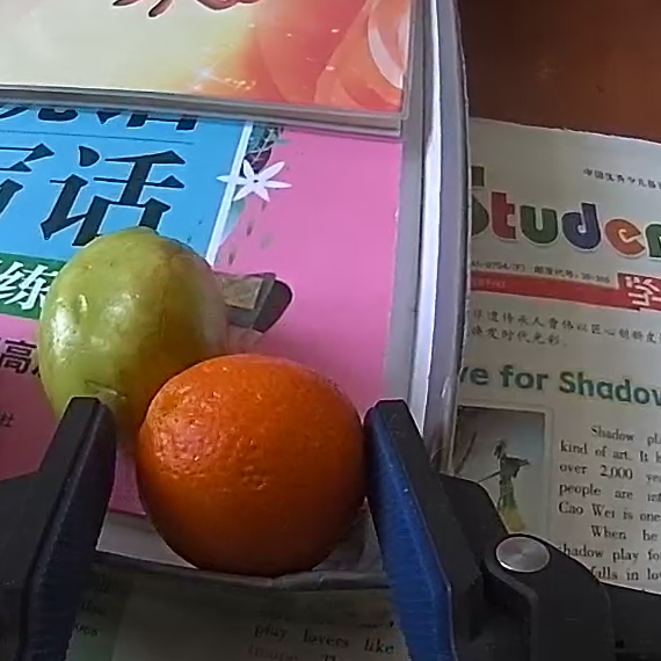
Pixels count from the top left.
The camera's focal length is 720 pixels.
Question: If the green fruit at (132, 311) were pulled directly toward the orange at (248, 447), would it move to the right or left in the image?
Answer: right

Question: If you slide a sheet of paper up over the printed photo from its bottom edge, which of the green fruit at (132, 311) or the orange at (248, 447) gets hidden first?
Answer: the orange

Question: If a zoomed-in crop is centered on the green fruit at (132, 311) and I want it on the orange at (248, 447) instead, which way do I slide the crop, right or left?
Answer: right

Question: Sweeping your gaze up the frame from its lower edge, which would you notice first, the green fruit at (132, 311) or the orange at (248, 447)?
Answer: the orange

